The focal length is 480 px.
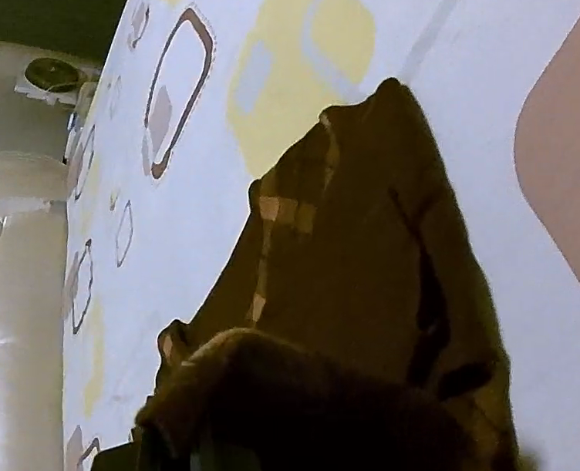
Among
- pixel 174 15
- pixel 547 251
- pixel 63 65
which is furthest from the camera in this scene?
pixel 63 65

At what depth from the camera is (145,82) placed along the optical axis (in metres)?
0.874

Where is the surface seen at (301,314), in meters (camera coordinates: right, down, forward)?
(0.008, 0.048, 0.295)

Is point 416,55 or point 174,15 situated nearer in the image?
point 416,55

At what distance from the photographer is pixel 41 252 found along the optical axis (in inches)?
59.23

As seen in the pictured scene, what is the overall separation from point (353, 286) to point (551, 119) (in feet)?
0.447

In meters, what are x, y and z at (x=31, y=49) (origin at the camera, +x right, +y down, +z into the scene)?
(-1.629, -1.302, 2.669)

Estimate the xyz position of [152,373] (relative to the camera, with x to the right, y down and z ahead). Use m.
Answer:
(-0.165, 0.168, 0.546)

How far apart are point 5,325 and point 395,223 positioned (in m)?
1.412

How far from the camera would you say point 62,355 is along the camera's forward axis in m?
1.264

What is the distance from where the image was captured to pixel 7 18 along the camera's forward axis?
2.438 m

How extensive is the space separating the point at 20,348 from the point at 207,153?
108.8 cm

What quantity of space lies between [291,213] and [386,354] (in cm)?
13.8

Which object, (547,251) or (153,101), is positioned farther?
(153,101)

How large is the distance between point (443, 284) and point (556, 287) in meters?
0.054

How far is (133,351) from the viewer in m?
0.639

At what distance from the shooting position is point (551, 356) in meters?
0.161

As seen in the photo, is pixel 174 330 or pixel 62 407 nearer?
pixel 174 330

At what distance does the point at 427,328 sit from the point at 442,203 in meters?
0.059

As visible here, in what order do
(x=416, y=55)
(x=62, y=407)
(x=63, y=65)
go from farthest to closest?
(x=63, y=65)
(x=62, y=407)
(x=416, y=55)

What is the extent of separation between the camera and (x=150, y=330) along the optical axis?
0.582m

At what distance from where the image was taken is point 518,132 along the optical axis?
192 millimetres

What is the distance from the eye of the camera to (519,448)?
0.161 m
